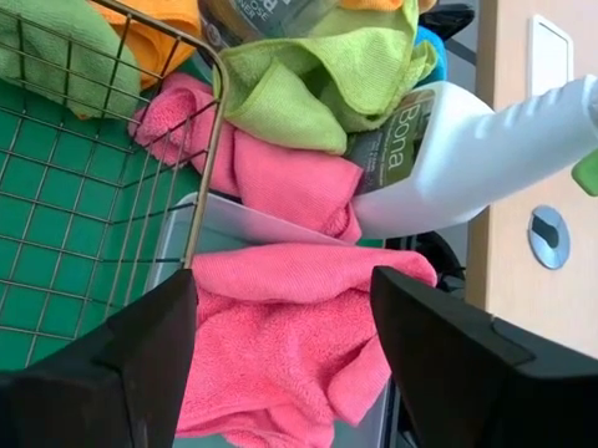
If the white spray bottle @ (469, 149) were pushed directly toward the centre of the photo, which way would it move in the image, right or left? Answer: left
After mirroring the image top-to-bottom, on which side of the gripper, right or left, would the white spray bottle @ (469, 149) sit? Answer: right
